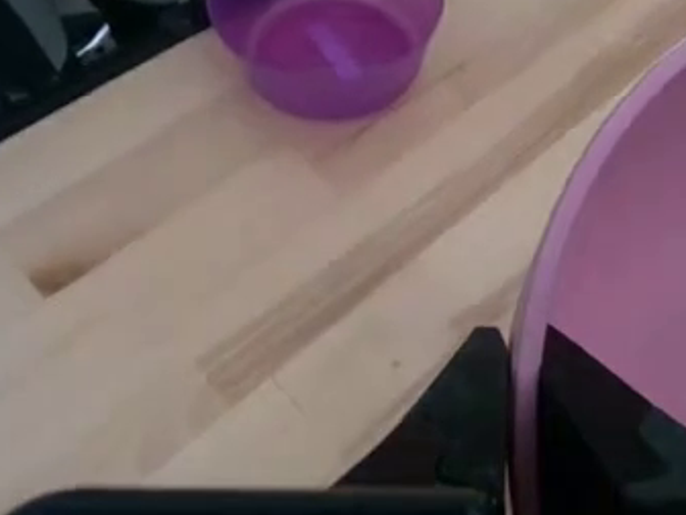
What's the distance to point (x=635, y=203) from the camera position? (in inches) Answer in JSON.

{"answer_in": 4.8}

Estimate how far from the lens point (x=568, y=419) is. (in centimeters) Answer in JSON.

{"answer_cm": 6.9}

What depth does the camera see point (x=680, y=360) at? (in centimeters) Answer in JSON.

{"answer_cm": 13.3}

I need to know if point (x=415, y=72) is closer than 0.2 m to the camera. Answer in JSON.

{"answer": false}

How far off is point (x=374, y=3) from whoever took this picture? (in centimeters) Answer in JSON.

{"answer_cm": 38.2}

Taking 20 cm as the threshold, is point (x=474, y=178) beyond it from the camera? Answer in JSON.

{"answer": true}

